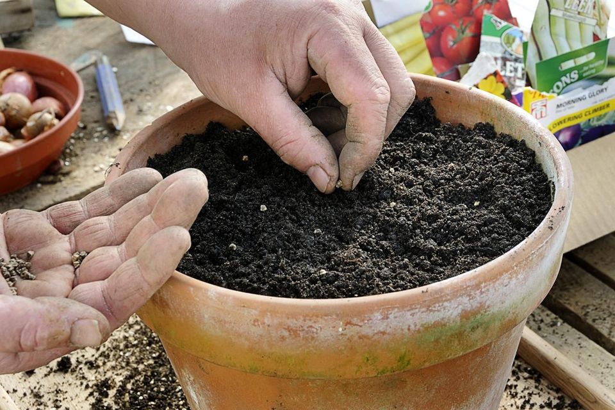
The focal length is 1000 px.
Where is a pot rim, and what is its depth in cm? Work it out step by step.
Position in the image: (420, 291)
Edge pixels: (173, 272), (571, 205)
Size in pixels = √((571 − 173)² + (272 − 205)²) = 404 px
True size ≈ 21.5 cm
Distance from the camera = focal length × true size ÷ size in pixels = 1000 × 21.5 ÷ 404 = 53.2 cm
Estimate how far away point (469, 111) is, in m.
0.68
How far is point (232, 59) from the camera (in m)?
0.60
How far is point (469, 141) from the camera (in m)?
0.66
